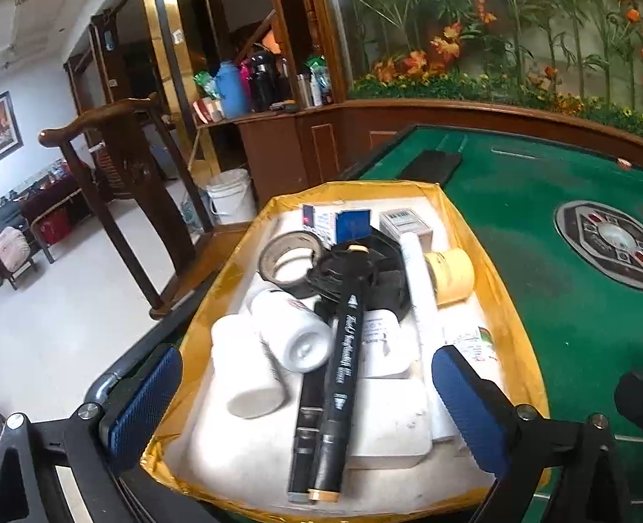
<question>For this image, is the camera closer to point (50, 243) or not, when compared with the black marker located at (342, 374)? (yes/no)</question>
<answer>no</answer>
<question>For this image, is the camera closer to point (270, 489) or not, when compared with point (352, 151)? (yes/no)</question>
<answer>yes</answer>
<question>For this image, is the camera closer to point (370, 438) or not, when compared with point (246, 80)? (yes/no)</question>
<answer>yes</answer>
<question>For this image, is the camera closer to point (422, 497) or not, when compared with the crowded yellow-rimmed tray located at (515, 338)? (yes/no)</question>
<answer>yes</answer>
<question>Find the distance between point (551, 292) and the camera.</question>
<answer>approximately 0.209 metres</answer>
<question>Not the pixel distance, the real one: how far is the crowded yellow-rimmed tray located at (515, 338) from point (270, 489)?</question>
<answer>approximately 0.154 metres</answer>
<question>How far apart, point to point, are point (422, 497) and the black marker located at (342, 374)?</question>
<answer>approximately 0.081 metres</answer>
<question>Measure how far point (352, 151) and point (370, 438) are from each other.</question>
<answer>approximately 1.562 metres</answer>
